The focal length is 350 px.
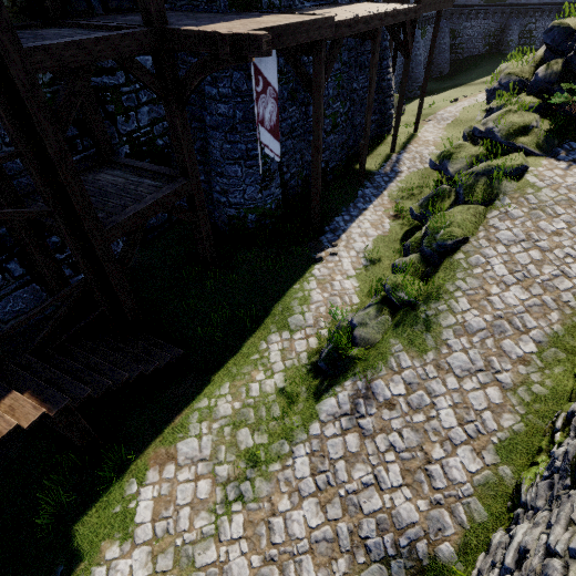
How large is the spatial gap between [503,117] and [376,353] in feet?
33.7

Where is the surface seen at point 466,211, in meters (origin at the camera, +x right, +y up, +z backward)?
(5.08, 2.16, -9.84)

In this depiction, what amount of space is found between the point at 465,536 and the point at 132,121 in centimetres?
1322

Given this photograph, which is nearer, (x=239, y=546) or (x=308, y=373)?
(x=239, y=546)

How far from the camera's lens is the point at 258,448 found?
6.81 meters

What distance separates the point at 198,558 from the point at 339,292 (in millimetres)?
6662

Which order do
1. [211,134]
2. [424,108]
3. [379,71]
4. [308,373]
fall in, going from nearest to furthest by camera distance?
[308,373]
[211,134]
[379,71]
[424,108]

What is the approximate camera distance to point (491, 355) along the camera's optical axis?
6.97 meters

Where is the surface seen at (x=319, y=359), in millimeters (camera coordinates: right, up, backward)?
(746, -1660, -8116)

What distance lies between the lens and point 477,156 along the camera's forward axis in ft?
40.3

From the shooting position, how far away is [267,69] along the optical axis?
8260 millimetres

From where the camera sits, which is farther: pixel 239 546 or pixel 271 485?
pixel 271 485

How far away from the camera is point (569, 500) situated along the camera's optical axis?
148 inches

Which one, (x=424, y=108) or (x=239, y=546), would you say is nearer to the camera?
(x=239, y=546)

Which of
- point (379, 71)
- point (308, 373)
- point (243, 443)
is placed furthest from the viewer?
point (379, 71)

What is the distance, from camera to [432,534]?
5357mm

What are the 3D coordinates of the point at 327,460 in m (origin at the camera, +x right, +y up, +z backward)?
(0.73, -3.15, -6.36)

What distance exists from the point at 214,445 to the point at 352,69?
637 inches

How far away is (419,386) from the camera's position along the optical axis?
6841 mm

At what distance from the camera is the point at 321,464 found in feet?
20.8

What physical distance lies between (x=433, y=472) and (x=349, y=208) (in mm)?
10041

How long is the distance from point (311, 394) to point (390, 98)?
17.1 m

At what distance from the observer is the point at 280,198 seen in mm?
12697
